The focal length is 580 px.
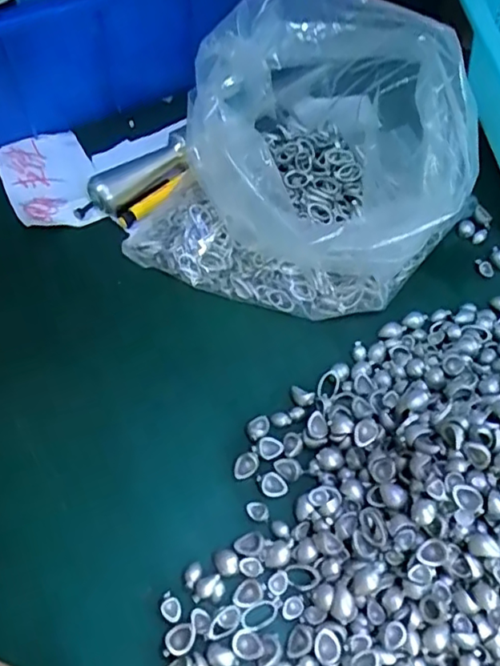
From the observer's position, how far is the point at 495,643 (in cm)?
22.6

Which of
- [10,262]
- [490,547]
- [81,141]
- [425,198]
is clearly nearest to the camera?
[490,547]

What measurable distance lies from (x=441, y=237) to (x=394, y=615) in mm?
204

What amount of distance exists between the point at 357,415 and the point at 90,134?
0.232m

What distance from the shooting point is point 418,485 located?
245 mm

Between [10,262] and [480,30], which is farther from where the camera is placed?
[10,262]

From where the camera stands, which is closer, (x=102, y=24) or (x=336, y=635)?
(x=336, y=635)

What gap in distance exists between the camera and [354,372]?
0.954 ft

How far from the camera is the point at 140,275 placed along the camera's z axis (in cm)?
32.7

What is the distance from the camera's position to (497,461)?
23.7 cm

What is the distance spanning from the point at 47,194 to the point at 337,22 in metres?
0.189

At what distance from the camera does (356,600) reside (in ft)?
0.775

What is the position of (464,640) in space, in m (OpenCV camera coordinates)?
(0.083, 0.119, 0.227)

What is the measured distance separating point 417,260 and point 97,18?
205 millimetres

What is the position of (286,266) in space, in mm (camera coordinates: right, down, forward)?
(19, -34, 302)

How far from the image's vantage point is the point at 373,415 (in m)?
0.268

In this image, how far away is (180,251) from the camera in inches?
12.14

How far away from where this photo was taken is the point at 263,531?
25.5 centimetres

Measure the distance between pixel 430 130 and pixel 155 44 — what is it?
0.203 metres

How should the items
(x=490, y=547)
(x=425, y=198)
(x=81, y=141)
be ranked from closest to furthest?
(x=490, y=547) → (x=425, y=198) → (x=81, y=141)

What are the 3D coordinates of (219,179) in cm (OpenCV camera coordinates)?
(-1.5, -7.8, 29.4)

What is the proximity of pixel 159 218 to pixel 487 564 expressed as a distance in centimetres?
23.0

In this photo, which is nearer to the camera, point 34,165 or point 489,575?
point 489,575
